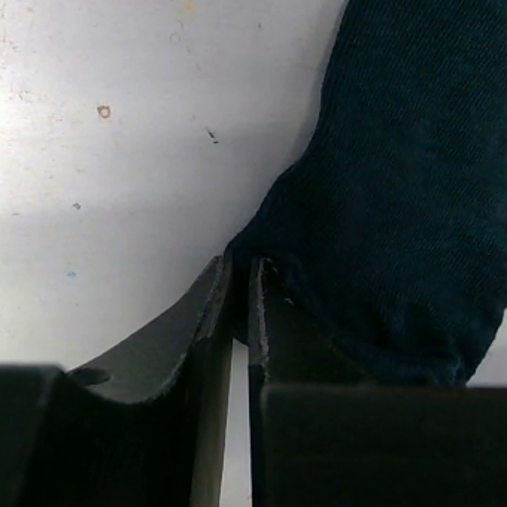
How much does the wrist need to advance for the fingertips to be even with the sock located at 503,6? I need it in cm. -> 4.9 centimetres
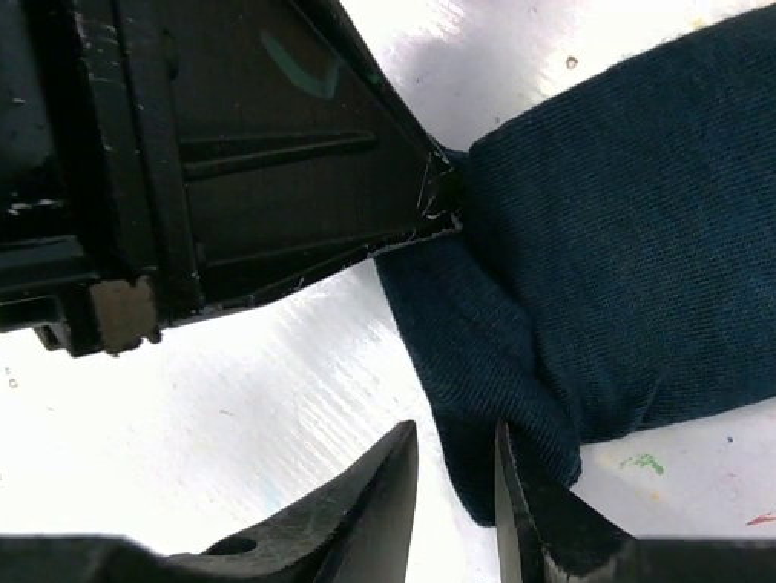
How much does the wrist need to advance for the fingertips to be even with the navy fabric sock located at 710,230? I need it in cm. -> 2.9 centimetres
